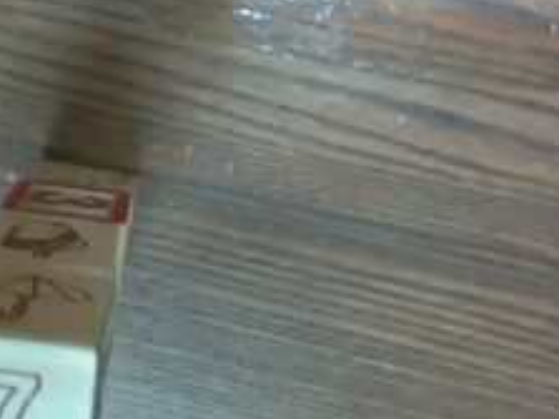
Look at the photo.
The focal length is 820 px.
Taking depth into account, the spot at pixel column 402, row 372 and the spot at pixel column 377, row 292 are 1.1 in apart.
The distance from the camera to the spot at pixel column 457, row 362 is 10.6 in.
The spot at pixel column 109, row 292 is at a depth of 5.9 in.
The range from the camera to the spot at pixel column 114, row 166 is 9.5 in.
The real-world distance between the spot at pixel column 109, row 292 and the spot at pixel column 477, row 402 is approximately 6.3 in.
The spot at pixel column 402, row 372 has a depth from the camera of 10.5 in.
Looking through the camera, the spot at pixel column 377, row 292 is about 10.2 in away.
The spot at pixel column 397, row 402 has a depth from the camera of 10.6 in.
